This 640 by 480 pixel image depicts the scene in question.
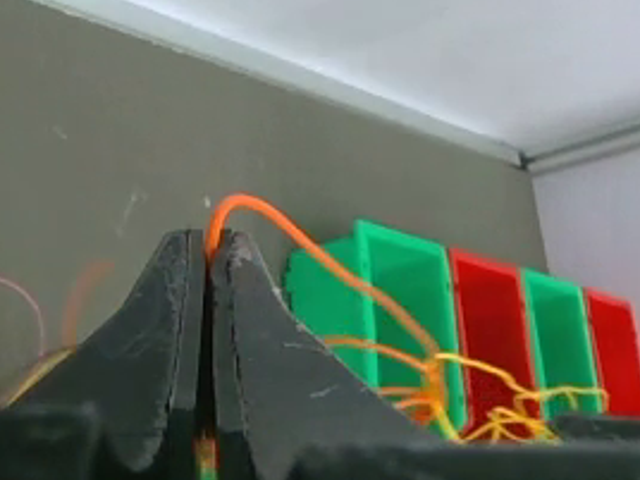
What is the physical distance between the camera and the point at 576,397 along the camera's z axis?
0.943m

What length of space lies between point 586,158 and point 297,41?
1.575 ft

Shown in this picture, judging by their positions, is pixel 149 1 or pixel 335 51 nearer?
pixel 149 1

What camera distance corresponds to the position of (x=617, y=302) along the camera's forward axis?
1.036 metres

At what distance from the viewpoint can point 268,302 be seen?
0.112 metres

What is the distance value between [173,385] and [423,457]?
0.054 m

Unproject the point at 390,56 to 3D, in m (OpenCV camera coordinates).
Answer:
(0.064, -0.169, 0.859)

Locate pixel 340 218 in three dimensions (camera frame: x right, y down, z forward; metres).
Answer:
(0.016, -0.020, 0.825)

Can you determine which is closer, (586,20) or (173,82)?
(173,82)

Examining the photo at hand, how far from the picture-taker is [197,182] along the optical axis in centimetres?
69.5

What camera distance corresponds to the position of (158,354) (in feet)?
0.306

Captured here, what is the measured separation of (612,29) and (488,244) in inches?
10.46

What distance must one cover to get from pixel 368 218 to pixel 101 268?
31.6 centimetres

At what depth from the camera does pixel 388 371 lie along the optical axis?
79.1cm

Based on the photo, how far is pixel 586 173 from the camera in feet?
3.779

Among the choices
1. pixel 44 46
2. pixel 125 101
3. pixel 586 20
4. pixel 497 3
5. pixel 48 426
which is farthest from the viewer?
pixel 586 20

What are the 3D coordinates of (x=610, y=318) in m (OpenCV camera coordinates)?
(0.306, 0.081, 1.055)

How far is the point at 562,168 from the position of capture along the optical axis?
1167mm

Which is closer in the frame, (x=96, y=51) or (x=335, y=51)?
(x=96, y=51)

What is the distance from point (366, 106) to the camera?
91.7cm

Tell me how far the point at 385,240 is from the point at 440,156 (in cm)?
28.5

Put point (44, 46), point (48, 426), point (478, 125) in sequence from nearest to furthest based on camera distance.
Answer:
point (48, 426)
point (44, 46)
point (478, 125)

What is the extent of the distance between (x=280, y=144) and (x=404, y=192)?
178mm
